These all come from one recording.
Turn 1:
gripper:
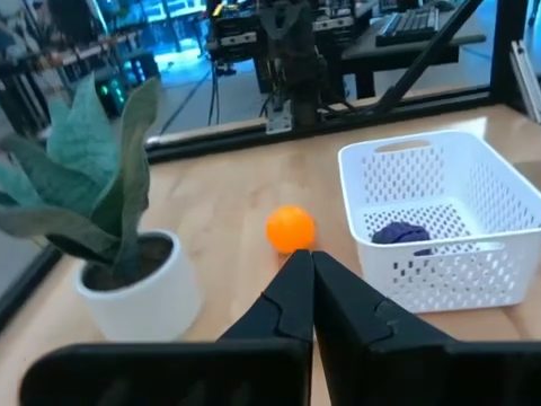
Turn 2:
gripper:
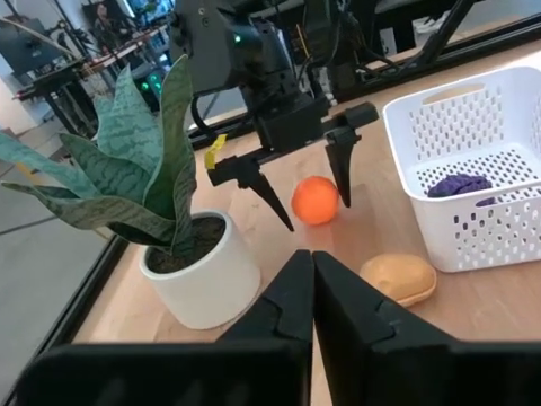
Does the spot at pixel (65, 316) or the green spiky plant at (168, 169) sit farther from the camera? The spot at pixel (65, 316).
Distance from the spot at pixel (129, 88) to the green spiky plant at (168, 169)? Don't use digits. Eleven centimetres.
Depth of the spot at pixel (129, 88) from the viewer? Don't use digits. Thirty-four centimetres.
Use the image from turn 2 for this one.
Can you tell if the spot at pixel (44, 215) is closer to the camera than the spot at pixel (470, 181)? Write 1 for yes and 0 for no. 0
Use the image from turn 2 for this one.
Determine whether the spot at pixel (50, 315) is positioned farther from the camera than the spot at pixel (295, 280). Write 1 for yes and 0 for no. 1
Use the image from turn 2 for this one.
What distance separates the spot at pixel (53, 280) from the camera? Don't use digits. Two hundred twenty-six centimetres.
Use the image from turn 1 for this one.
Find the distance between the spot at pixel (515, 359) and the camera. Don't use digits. Three centimetres.
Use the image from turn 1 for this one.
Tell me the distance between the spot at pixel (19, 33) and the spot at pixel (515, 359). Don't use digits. Four hundred thirty-eight centimetres.
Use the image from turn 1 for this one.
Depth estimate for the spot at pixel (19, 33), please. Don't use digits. Three hundred forty centimetres.
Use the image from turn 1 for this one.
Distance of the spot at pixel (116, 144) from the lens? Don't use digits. Thirty-three centimetres.
